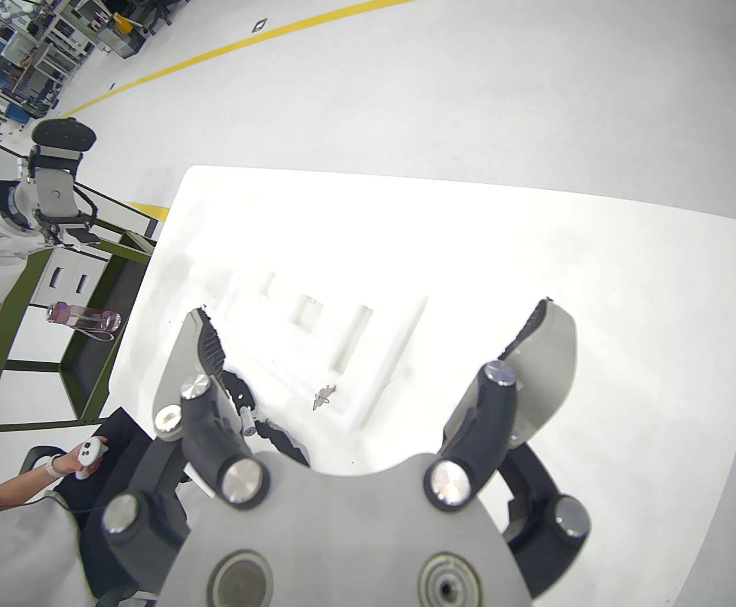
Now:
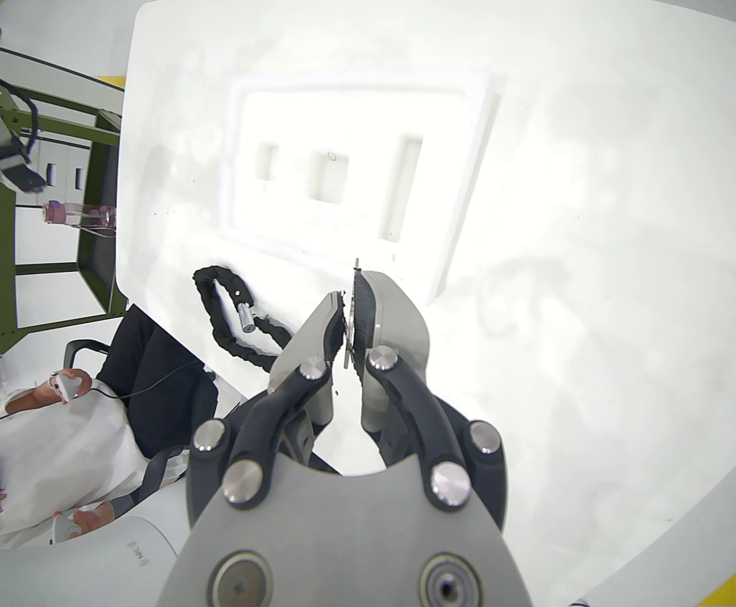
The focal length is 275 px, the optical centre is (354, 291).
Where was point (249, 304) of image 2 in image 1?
[251, 408]
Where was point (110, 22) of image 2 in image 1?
[145, 161]
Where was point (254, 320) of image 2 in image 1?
[255, 423]
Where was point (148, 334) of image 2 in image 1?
[125, 444]
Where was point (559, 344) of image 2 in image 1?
hidden
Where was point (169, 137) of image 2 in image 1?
[200, 261]
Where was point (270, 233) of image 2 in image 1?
[283, 341]
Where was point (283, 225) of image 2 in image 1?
[295, 335]
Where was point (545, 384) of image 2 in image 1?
hidden
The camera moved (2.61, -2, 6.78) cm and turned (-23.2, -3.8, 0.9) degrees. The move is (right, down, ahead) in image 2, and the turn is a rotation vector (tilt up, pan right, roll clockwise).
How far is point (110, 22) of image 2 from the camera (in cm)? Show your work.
In image 1: (145, 161)
Lens distortion: too large to triangulate
Depth ~ 143.9 cm
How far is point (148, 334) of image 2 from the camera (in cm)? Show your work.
In image 1: (125, 444)
Lens distortion: too large to triangulate
Depth ~ 73.6 cm
